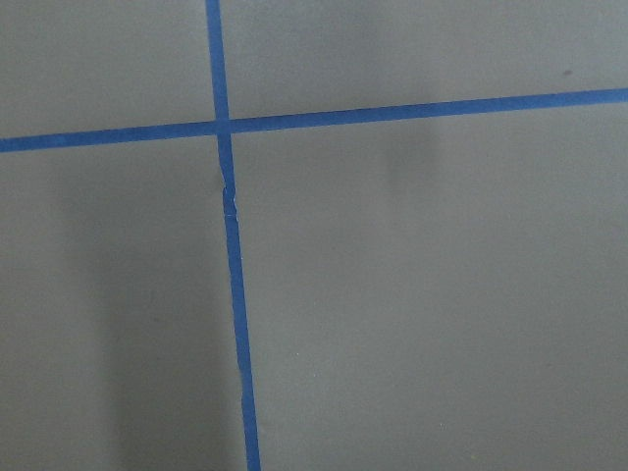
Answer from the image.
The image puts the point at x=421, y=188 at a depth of 34 cm.
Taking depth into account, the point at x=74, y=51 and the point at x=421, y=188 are 27 cm apart.
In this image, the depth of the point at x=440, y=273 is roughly 35 cm.
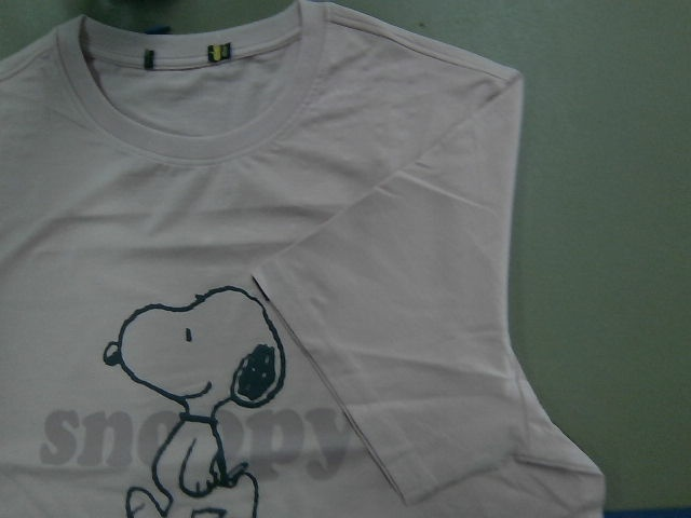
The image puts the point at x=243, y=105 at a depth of 34 cm.
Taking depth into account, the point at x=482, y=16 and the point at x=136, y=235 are 28 cm apart.
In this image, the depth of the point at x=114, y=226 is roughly 34 cm.
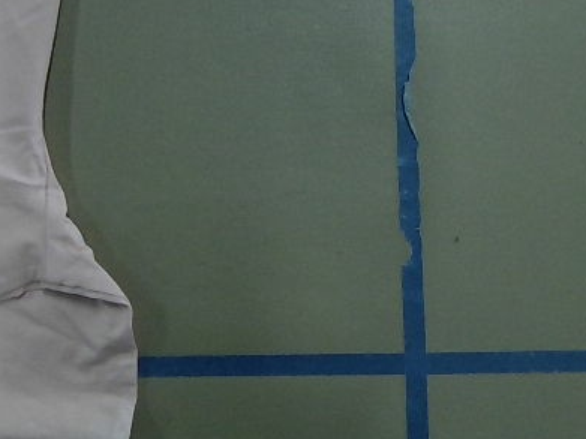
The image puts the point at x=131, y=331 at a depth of 33 cm.
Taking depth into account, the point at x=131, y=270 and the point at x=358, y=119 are 13 cm apart.
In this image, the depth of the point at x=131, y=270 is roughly 33 cm.
